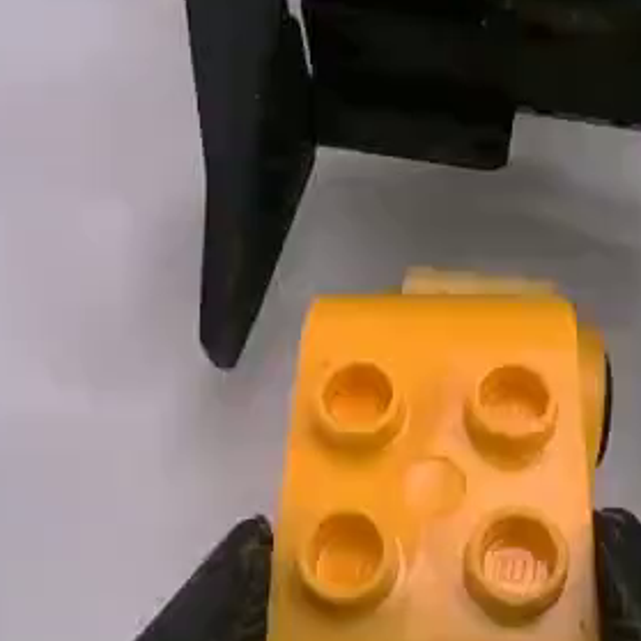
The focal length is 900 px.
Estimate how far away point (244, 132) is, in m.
0.175
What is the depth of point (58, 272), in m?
0.234
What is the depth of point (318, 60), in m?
0.215
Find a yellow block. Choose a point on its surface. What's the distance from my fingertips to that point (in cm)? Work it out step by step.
Where the fingertips would meet: pixel (435, 563), depth ≈ 9.5 cm
Yellow block: pixel (435, 619), depth ≈ 8.3 cm
Ahead = object depth − fingertip depth = 8.3 − 9.5 = -1.2 cm
Right of the fingertips ≈ 0.0 cm
Down from the fingertips ≈ 0.1 cm
Straight-line distance = √(ahead² + right² + down²) = √((-1.2)² + 0.0² + 0.1²) = 1.2 cm
